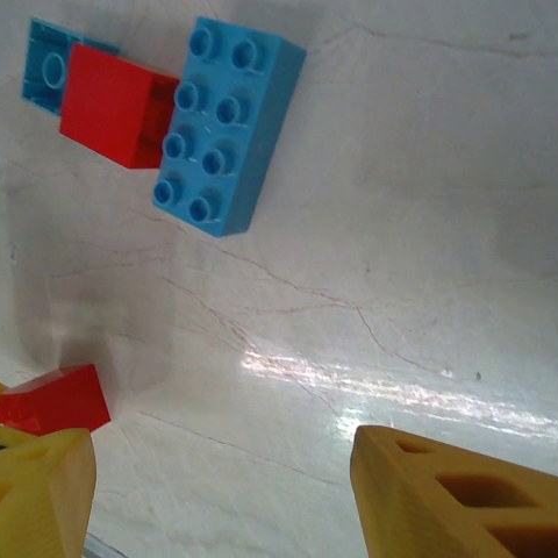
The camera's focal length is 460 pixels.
[request] To separate the small blue brick at (51, 64) from the gripper, is it good advice to move the small blue brick at (51, 64) toward the camera image's right?
A) yes B) no
[reply] B
[request] Coming at the small blue brick at (51, 64) from the side opposite the gripper: is that from the left or right in the image?
A) right B) left
[reply] B
[request] To drag the blue oblong brick at (226, 127) away from the red brick at (117, 105), should I pull it rightward in the picture?
A) no B) yes
[reply] B
[request] Reading the scene left to right like a line of text, which comes first, the red brick at (117, 105) or the blue oblong brick at (226, 127)?
A) the blue oblong brick B) the red brick
[reply] B
